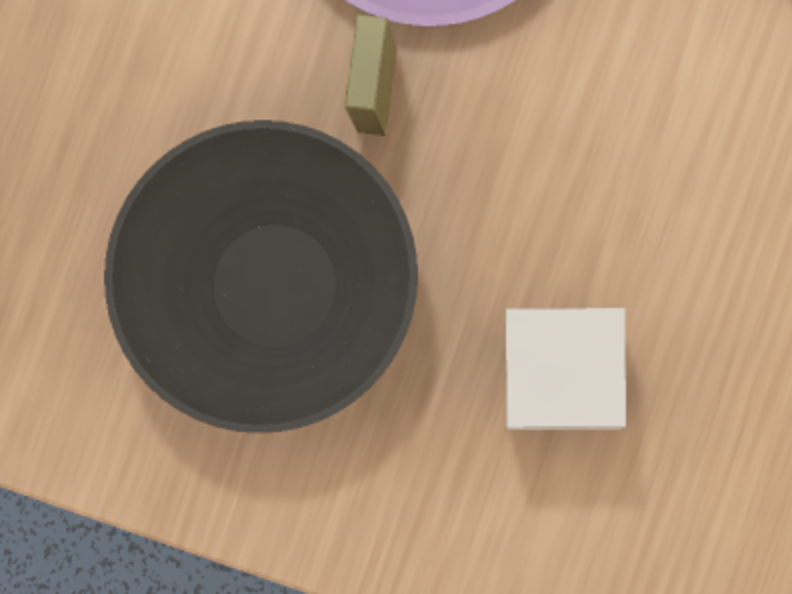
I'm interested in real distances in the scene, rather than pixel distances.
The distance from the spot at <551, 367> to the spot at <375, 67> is 15.3 cm.
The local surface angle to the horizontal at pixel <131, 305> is 56 degrees.
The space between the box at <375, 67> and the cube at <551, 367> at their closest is 10.4 cm.
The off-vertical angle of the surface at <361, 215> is 43 degrees.
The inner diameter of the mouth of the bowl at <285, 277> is 13.3 cm.
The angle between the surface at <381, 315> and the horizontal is 48 degrees.
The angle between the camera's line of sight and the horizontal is 83 degrees.
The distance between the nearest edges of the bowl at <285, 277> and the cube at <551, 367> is 4.0 cm.
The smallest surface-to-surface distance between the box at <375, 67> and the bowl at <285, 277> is 1.2 cm.
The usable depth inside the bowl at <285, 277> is 4.2 cm.
